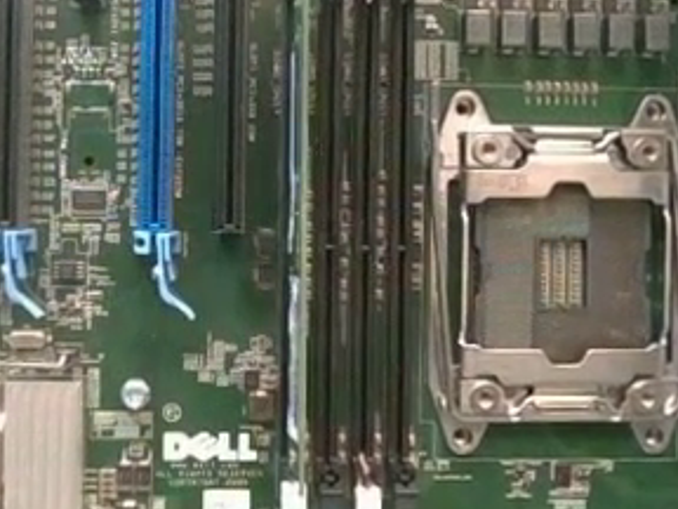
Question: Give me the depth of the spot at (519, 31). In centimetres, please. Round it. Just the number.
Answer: 27

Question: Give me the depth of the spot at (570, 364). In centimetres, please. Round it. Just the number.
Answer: 28

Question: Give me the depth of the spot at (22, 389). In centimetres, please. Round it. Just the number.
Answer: 25

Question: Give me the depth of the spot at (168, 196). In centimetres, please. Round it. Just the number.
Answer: 26

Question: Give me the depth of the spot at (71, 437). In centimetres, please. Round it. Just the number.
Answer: 26

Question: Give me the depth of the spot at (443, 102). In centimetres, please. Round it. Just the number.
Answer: 27

